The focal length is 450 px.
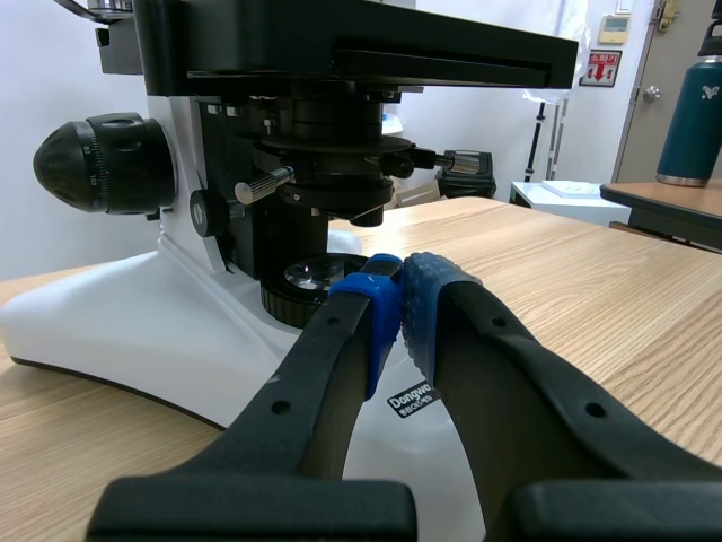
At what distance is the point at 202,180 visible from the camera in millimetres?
229

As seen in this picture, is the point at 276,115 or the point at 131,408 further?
the point at 131,408

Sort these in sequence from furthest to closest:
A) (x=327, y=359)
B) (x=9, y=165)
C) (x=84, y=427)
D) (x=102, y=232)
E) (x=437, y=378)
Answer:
(x=102, y=232), (x=9, y=165), (x=84, y=427), (x=437, y=378), (x=327, y=359)

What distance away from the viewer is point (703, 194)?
812 mm

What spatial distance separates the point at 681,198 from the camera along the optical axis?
30.95 inches

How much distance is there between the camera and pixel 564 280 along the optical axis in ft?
1.419

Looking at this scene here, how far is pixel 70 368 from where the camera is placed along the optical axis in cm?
24.9

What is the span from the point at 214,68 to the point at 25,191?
50.97 inches

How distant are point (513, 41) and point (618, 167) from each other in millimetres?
2606

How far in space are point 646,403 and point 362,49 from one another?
0.262 m

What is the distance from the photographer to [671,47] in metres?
2.058

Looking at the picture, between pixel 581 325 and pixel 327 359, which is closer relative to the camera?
pixel 327 359

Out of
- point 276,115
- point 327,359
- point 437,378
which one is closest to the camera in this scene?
point 327,359

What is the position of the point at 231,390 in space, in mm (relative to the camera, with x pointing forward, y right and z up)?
(198, -59, -50)

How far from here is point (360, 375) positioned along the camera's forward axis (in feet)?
0.324

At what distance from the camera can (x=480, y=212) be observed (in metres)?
0.673

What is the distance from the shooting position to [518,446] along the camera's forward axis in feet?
0.254

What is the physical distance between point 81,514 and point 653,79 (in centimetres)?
268.9

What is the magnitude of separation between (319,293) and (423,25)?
107 mm

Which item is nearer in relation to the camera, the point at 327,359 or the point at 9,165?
the point at 327,359

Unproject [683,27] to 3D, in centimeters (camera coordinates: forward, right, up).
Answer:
(201.1, 145.6, 115.1)

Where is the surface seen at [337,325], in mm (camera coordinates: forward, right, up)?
(91, -5, -9)

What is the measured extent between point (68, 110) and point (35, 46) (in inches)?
5.56
